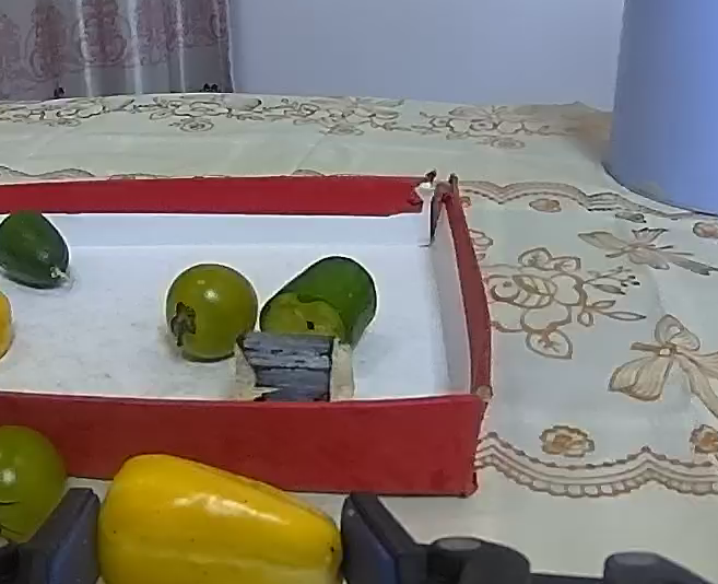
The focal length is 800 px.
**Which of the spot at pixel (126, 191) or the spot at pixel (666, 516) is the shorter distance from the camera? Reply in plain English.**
Between the spot at pixel (126, 191) and the spot at pixel (666, 516), the one more in the foreground is the spot at pixel (666, 516).

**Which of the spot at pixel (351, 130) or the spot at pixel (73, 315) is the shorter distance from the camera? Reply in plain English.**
Between the spot at pixel (351, 130) and the spot at pixel (73, 315), the one more in the foreground is the spot at pixel (73, 315).

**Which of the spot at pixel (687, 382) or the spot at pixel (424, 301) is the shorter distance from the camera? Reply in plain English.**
Between the spot at pixel (687, 382) and the spot at pixel (424, 301), the one more in the foreground is the spot at pixel (687, 382).

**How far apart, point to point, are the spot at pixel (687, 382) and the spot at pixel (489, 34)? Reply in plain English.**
In the real scene, the spot at pixel (687, 382) and the spot at pixel (489, 34) are separated by 1068 mm, point to point.

